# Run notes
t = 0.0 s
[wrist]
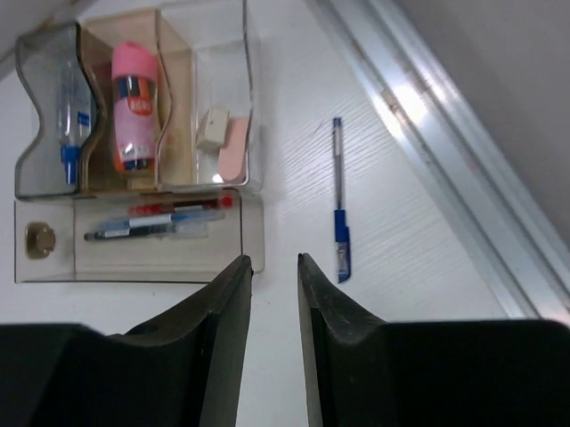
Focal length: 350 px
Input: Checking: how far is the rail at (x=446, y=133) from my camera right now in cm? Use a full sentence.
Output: The z-distance from the camera to the rail at (x=446, y=133) is 30.9 cm.
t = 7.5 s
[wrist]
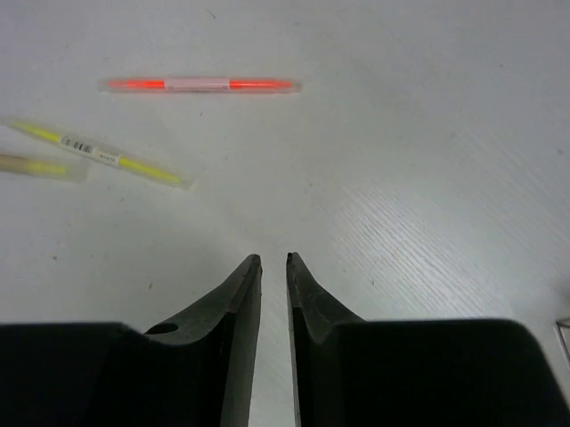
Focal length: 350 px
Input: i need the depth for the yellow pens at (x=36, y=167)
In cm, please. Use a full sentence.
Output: From the lens, the yellow pens at (x=36, y=167) are about 25.6 cm away.
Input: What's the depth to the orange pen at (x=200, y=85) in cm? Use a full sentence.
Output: In this image, the depth of the orange pen at (x=200, y=85) is roughly 26.2 cm.
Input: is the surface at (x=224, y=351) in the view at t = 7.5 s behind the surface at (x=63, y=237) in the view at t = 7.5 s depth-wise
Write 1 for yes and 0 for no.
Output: 0
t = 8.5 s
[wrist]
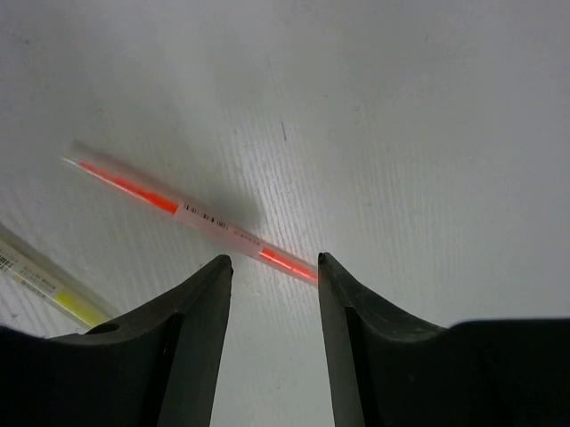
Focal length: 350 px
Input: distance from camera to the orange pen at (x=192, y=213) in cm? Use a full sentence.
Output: Seen from the camera, the orange pen at (x=192, y=213) lies at a depth of 17.7 cm.
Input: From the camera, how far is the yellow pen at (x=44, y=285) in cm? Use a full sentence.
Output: The yellow pen at (x=44, y=285) has a depth from the camera of 15.9 cm.
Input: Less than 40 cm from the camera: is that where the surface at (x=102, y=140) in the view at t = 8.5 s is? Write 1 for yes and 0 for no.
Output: 1
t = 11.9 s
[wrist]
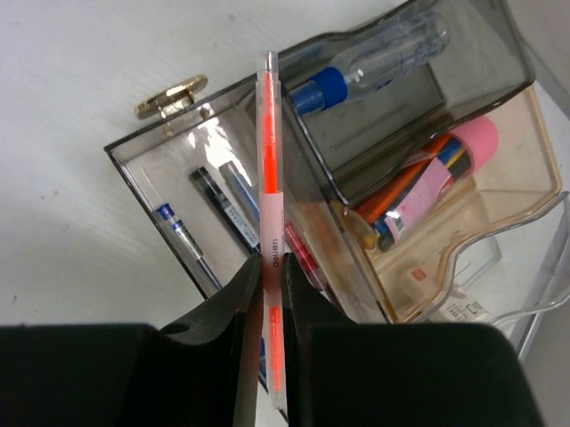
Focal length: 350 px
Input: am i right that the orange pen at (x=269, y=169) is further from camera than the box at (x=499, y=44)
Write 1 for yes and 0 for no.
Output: 0
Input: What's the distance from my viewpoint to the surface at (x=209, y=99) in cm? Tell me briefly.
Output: The camera depth at the surface at (x=209, y=99) is 15.2 cm.
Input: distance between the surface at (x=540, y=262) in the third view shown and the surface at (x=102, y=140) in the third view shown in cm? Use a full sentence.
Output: Between the surface at (x=540, y=262) in the third view shown and the surface at (x=102, y=140) in the third view shown, the distance is 31.1 cm.
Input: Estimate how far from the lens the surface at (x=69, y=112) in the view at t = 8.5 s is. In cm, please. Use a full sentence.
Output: The camera is separated from the surface at (x=69, y=112) in the view at t = 8.5 s by 15.1 cm.
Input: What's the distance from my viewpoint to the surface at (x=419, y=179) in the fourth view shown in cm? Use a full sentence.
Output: In camera coordinates, the surface at (x=419, y=179) in the fourth view shown has a depth of 22.1 cm.
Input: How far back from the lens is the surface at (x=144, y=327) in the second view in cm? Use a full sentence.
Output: The camera sees the surface at (x=144, y=327) in the second view at a depth of 24.1 cm.
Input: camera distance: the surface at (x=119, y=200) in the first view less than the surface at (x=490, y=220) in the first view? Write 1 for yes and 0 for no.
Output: 0
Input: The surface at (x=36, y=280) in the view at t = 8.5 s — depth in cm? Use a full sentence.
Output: The surface at (x=36, y=280) in the view at t = 8.5 s is at a depth of 15.7 cm.
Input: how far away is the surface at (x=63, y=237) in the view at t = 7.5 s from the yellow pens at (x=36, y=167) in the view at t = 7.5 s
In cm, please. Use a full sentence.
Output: The distance separating the yellow pens at (x=36, y=167) in the view at t = 7.5 s and the surface at (x=63, y=237) in the view at t = 7.5 s is roughly 5.6 cm.
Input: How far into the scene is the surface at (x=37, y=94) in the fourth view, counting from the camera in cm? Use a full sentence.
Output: Along the camera's viewing axis, the surface at (x=37, y=94) in the fourth view is 18.0 cm out.
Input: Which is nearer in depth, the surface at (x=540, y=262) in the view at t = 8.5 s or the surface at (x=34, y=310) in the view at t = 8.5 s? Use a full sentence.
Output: From the camera's viewpoint, the closer of the surface at (x=540, y=262) in the view at t = 8.5 s and the surface at (x=34, y=310) in the view at t = 8.5 s is the surface at (x=34, y=310) in the view at t = 8.5 s.
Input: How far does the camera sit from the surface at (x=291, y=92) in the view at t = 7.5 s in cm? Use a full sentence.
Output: From the lens, the surface at (x=291, y=92) in the view at t = 7.5 s is about 26.1 cm away.
